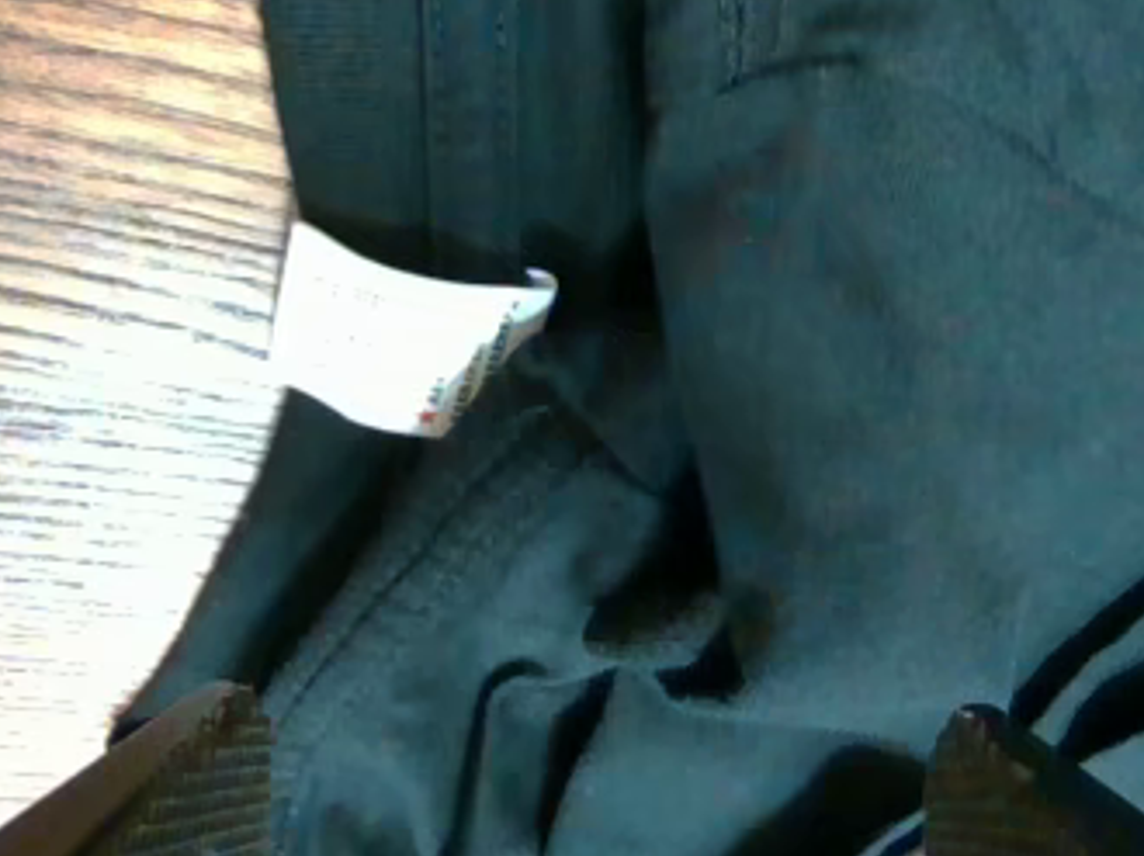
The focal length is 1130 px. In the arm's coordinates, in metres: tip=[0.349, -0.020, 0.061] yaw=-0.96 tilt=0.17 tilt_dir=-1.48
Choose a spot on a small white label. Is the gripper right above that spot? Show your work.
Small white label: at (390, 341)
Where the gripper would land: (528, 349)
Gap right in the picture ~ -0.018 m
Gap up in the picture ~ 0.003 m
Picture right, in the arm's axes = (cos(yaw), sin(yaw)) = (cos(-0.96), sin(-0.96)) = (0.574, -0.819)
Picture up, in the arm's axes = (-sin(yaw), cos(yaw)) = (0.819, 0.574)
Move = gap right * picture right + gap up * picture up = -0.018 * (0.574, -0.819) + 0.003 * (0.819, 0.574) = (-0.008, 0.016) m
New position = tip + move = (0.349, -0.020) + (-0.008, 0.016) = (0.341, -0.004) m
Length of the move = sqrt((-0.008)**2 + 0.016**2) = 0.018 m
Lined up (within 0.02 m)? 0.018 < 0.02, so yes
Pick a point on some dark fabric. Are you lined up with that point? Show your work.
Dark fabric: at (1062, 88)
Where the gripper would land: (528, 349)
Gap right in the picture ~ 0.069 m
Gap up in the picture ~ 0.034 m
Picture right, in the arm's axes = (cos(yaw), sin(yaw)) = (cos(-0.96), sin(-0.96)) = (0.574, -0.819)
Picture up, in the arm's axes = (-sin(yaw), cos(yaw)) = (0.819, 0.574)
Move = gap right * picture right + gap up * picture up = 0.069 * (0.574, -0.819) + 0.034 * (0.819, 0.574) = (0.067, -0.037) m
New position = tip + move = (0.349, -0.020) + (0.067, -0.037) = (0.416, -0.057) m
Length of the move = sqrt(0.067**2 + (-0.037)**2) = 0.077 m
Lined up (within 0.02 m)? 0.077 >= 0.02, so no
